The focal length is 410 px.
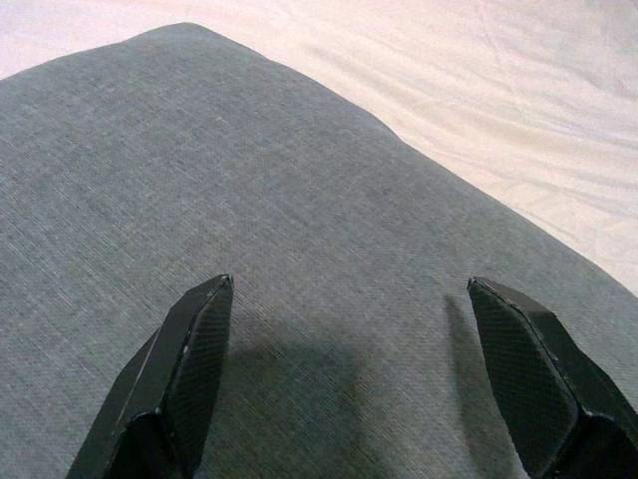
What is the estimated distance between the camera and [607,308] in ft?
0.462

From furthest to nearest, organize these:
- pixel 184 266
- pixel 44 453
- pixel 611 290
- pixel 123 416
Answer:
pixel 611 290 → pixel 184 266 → pixel 44 453 → pixel 123 416

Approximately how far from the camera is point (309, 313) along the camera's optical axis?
115 mm

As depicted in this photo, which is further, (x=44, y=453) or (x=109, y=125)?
(x=109, y=125)

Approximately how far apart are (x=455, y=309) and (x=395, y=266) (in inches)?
0.88

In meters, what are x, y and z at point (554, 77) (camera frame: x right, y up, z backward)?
(0.248, 0.164, -0.421)

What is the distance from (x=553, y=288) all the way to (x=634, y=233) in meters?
0.233

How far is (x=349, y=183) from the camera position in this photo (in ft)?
0.481

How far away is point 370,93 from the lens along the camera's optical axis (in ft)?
1.208

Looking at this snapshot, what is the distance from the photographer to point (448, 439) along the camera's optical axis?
10.3cm

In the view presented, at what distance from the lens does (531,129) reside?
0.366 meters

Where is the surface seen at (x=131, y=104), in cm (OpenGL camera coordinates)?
(-7.3, 5.1, -15.8)

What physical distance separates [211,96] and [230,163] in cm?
4.2

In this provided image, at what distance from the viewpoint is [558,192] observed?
0.323 m

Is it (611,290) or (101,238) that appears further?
(611,290)

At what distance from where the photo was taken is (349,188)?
145mm

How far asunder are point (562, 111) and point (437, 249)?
342 mm

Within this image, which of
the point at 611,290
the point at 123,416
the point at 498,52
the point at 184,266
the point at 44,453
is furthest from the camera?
the point at 498,52

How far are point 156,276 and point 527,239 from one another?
12.9 cm

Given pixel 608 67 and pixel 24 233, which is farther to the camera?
pixel 608 67

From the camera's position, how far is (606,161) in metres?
0.353

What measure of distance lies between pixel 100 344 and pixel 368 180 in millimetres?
100

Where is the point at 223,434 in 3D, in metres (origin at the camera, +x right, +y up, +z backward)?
(-0.022, -0.048, -0.096)
